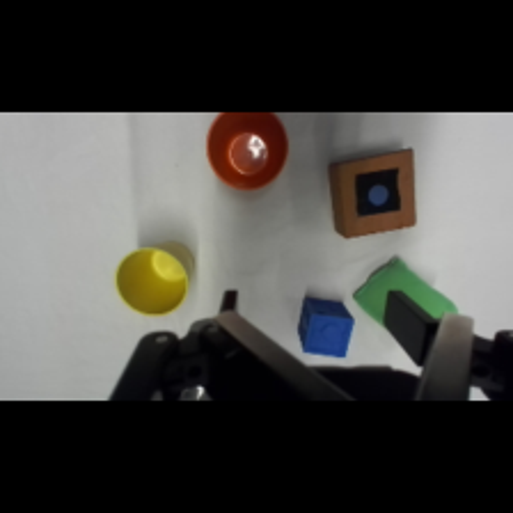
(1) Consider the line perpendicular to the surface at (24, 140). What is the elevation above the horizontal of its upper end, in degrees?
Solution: 90
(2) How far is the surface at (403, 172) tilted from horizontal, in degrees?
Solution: 5
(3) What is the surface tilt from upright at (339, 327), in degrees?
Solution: 89
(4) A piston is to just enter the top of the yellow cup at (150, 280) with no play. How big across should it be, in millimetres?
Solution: 73
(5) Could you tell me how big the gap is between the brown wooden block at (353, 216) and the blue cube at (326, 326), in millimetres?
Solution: 95
